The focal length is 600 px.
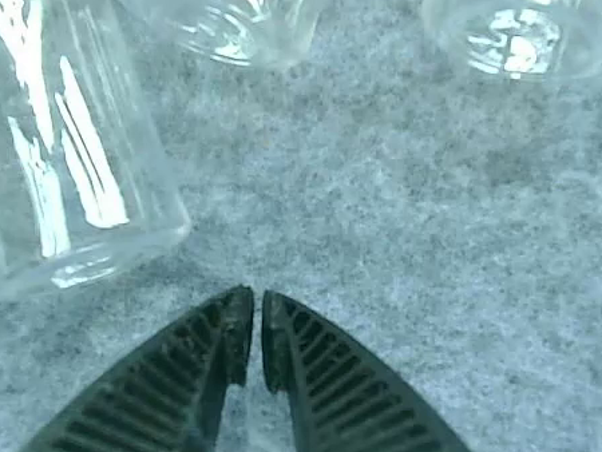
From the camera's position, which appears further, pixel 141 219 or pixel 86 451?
pixel 141 219

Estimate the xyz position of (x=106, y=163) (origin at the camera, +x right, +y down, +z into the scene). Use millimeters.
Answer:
(-46, -15, 142)

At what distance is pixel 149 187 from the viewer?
0.141 m

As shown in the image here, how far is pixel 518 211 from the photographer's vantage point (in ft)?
0.449

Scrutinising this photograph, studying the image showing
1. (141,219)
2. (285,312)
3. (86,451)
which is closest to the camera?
(86,451)

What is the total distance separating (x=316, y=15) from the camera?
14.3cm

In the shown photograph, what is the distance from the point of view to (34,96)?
0.472 ft

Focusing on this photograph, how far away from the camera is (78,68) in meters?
0.144

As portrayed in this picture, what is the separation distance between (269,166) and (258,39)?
0.102 ft

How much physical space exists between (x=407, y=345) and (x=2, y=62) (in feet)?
0.384

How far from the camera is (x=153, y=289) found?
13.9cm

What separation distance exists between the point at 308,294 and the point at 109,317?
0.046 metres

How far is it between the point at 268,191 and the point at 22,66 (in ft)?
0.222

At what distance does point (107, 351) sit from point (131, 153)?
0.046 m

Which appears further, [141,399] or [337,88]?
[337,88]

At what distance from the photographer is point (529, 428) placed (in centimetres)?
13.3

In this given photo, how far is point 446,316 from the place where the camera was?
136 millimetres

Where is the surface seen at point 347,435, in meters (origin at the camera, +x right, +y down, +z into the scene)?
(0.007, 0.030, 0.090)

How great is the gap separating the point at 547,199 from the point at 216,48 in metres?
0.085

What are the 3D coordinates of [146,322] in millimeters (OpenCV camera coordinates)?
(-35, 22, 138)

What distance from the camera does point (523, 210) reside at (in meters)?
0.137

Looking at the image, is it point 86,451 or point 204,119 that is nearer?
point 86,451

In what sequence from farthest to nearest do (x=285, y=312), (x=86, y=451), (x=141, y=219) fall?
(x=141, y=219) → (x=285, y=312) → (x=86, y=451)
